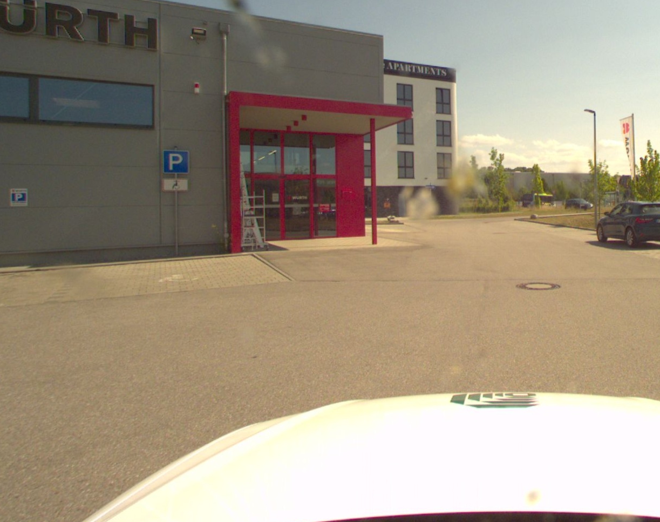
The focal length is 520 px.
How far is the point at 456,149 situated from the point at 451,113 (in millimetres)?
3631

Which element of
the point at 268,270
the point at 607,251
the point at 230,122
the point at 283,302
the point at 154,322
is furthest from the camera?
the point at 230,122

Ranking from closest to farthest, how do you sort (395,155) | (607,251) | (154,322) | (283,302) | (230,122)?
(154,322) → (283,302) → (607,251) → (230,122) → (395,155)

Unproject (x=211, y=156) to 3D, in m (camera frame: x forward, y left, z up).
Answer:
(15.73, 3.03, 2.87)

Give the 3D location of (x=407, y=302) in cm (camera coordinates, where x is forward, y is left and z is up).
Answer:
(775, -116, -60)

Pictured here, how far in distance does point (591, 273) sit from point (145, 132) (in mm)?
11809

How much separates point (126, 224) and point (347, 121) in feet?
22.4

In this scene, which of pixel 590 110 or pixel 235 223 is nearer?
pixel 235 223

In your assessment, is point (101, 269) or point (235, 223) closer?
point (101, 269)

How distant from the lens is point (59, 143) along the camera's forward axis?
14891 mm

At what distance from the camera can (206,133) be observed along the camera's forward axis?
15623mm

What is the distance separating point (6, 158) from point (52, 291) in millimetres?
5432

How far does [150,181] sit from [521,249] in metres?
10.1

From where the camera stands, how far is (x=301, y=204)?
2437cm

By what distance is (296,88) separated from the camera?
16116 mm

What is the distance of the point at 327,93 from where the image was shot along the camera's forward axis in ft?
53.7

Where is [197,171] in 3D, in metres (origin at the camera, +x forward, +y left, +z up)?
(15.69, 3.33, 2.44)

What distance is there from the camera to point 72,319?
8228 mm

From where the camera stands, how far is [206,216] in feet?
52.0

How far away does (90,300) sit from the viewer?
378 inches

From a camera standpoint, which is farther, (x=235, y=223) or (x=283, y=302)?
(x=235, y=223)

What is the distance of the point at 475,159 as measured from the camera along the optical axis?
193 ft

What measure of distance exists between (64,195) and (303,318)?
33.1ft
